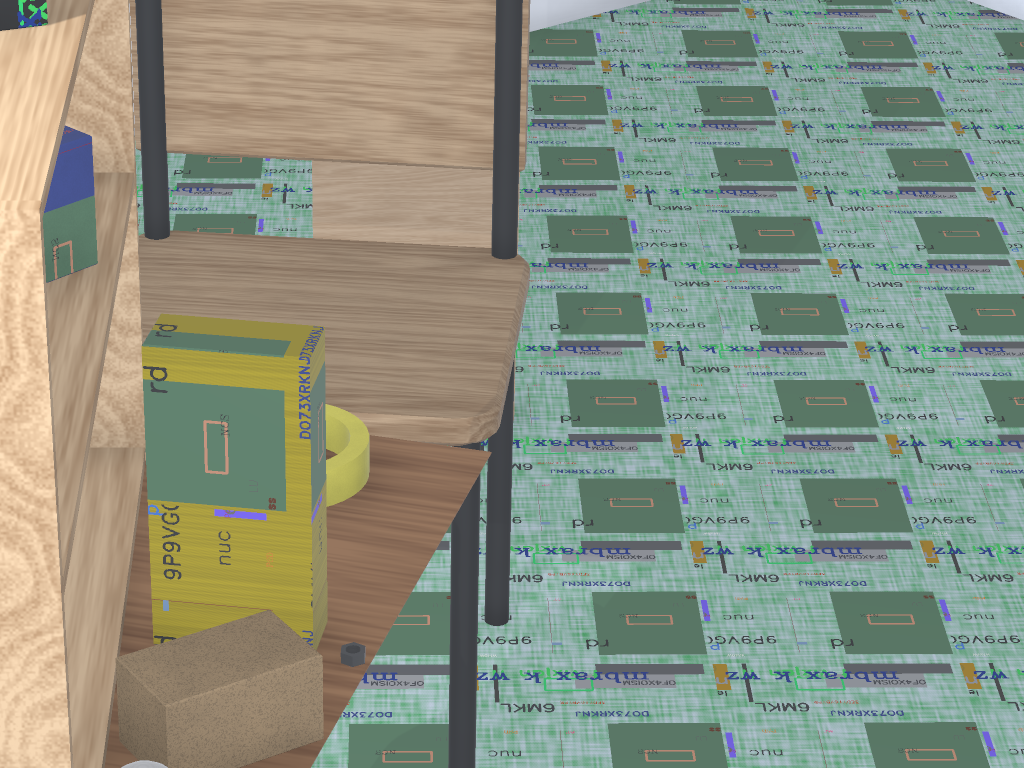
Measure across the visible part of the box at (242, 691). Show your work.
Actual size ≈ 10.8 cm
Endpoints: (119, 730), (322, 667)
Size in pixels = sqrt((322 - 119)^2 + (730 - 667)^2) = 213 px
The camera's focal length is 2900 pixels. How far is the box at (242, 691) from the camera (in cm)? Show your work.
Depth = focal length * actual size / size in pixels = 2900 * 10.8 / 213 = 147.0 cm
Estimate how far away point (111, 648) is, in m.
1.547
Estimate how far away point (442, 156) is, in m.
3.095
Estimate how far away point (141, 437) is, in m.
1.750
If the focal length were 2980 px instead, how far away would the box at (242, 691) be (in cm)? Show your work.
Depth = focal length * actual size / size in pixels = 2980 * 10.8 / 213 = 151.1 cm
